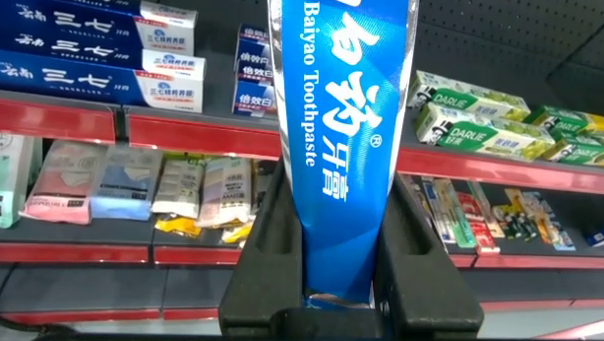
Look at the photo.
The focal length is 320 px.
**Question:** In this image, is point <211, 283> over 60 cm away from the camera? (Y/N)
**Answer:** Y.

**Question:** Estimate how far from the lens point <588, 67> is. Answer in cm.
**Answer:** Approx. 80.8 cm.

**Question:** For this image, is point <562, 291> less than 200 cm away from the camera? (Y/N)
**Answer:** Y.

**Question:** Estimate, in the real 3D scene, the distance from point <588, 67> to point <534, 316>. Answer in cm.
**Answer:** Approx. 109.5 cm.

**Question:** How far is point <186, 325> from me, looking through this camera? Answer in cm.
**Answer:** Approx. 104.1 cm.

**Question:** Camera-to-point <519, 5> range? Answer in cm.
**Answer:** Approx. 66.7 cm.

